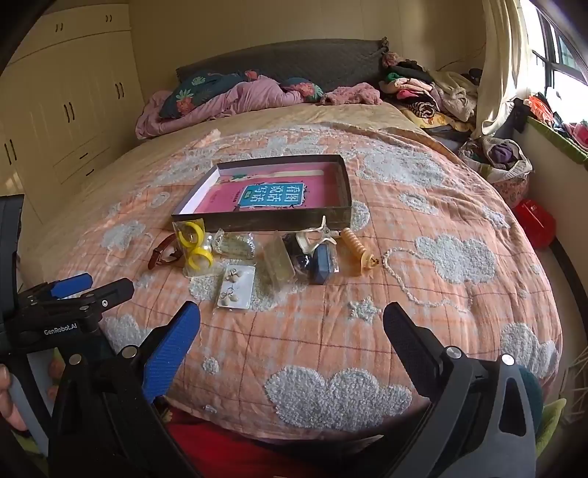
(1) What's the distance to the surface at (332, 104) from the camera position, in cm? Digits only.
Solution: 127.2
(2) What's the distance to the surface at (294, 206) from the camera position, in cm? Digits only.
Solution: 39.2
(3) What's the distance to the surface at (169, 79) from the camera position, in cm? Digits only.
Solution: 187.8
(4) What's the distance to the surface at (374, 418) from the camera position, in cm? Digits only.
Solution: 16.8
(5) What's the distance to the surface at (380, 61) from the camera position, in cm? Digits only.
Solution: 143.2
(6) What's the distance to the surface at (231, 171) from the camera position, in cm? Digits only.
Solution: 52.5
